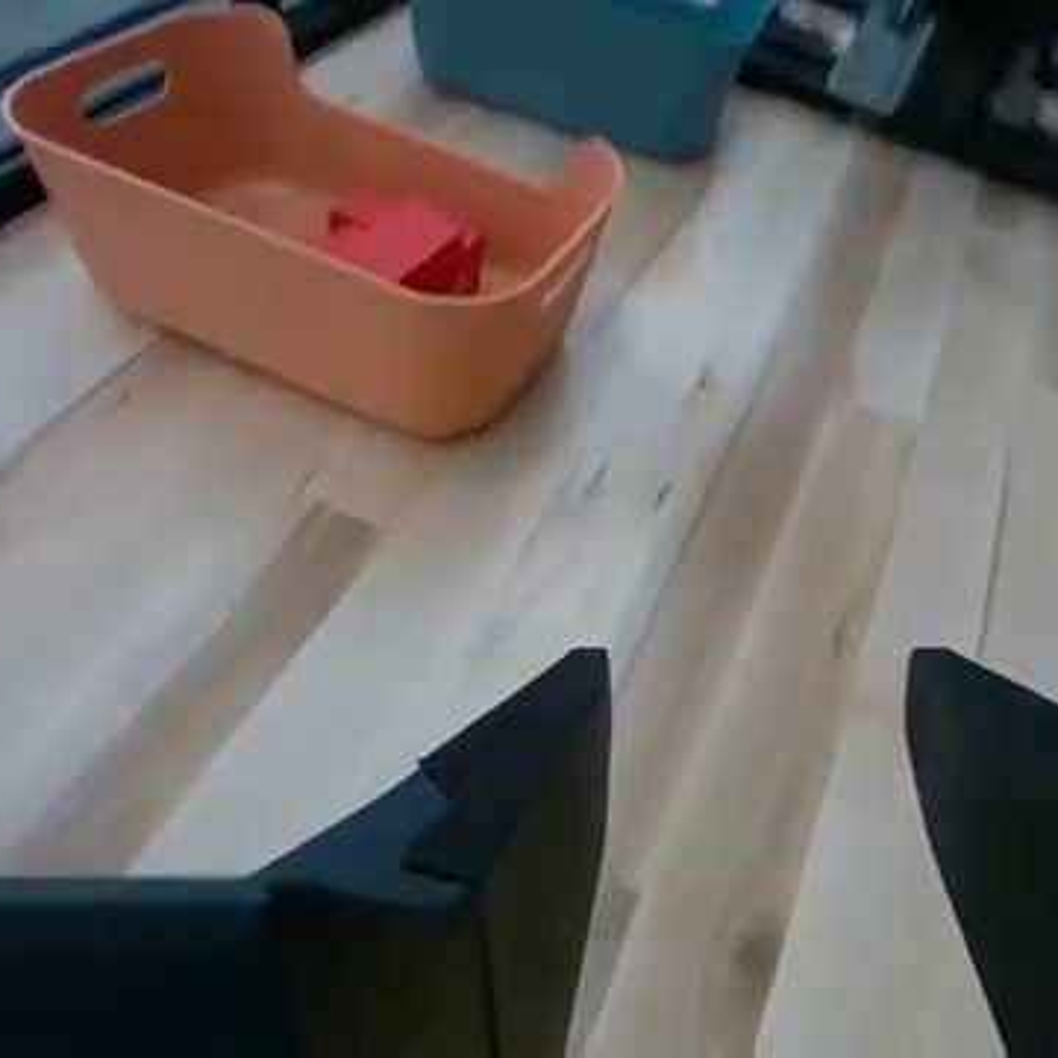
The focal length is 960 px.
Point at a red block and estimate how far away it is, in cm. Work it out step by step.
Position in the image: (395, 236)
Opposite edges: (330, 209), (480, 269)
Size in the image = sqrt((480 - 330)^2 + (269 - 209)^2) = 162 px
Real size ≈ 6.9 cm
Distance = focal length * real size / size in the image = 960 * 6.9 / 162 = 40.9 cm
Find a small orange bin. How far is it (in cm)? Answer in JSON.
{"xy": [198, 239], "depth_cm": 33.4}
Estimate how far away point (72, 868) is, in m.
0.25
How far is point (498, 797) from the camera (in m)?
0.07
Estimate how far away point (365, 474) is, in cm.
36.2
